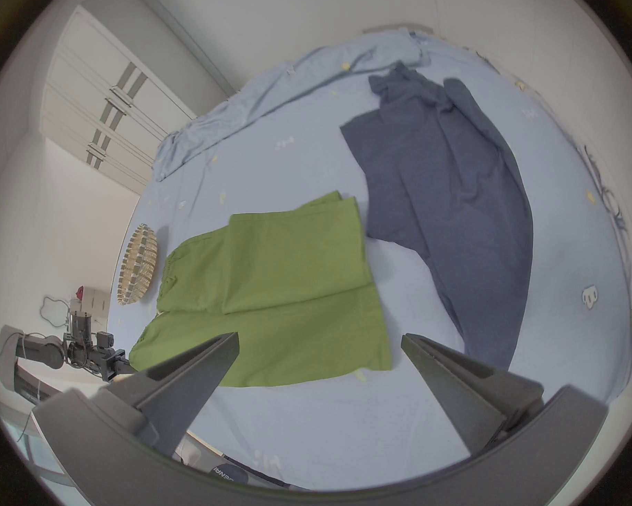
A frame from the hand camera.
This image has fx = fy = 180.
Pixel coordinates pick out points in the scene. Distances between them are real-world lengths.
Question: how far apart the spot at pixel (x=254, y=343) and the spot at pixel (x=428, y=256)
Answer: 257 millimetres.

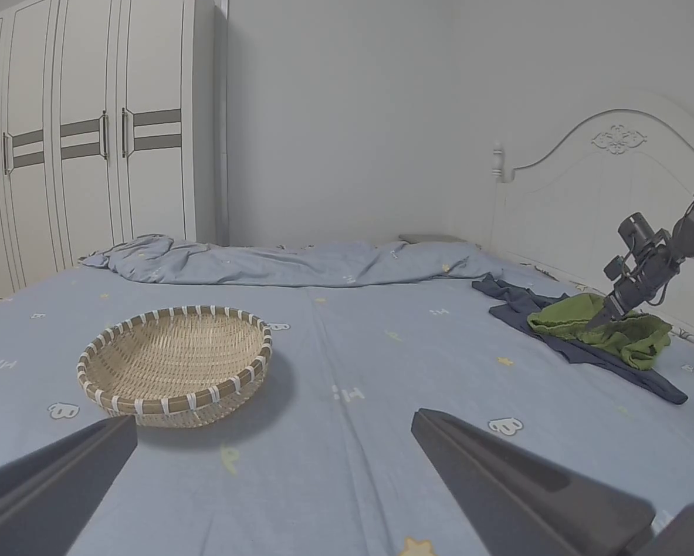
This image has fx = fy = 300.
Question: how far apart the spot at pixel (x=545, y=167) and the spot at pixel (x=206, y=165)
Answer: 1642 millimetres.

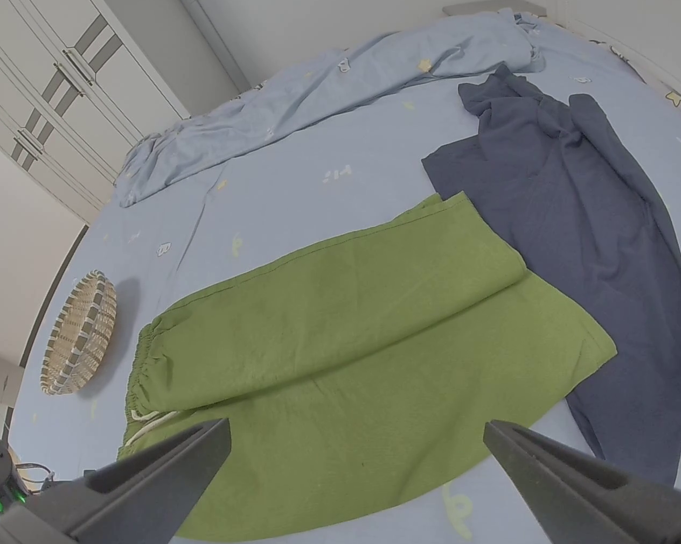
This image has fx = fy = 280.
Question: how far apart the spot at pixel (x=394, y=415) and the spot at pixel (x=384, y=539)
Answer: 106 millimetres.

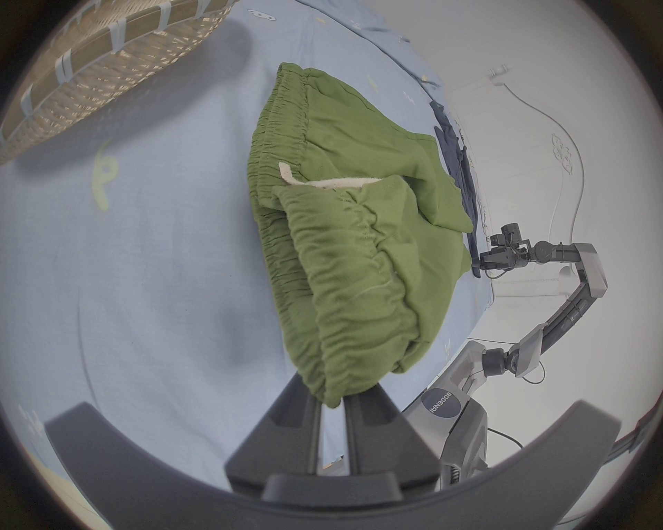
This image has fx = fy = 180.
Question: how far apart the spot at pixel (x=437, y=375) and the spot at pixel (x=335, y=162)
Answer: 453 millimetres.

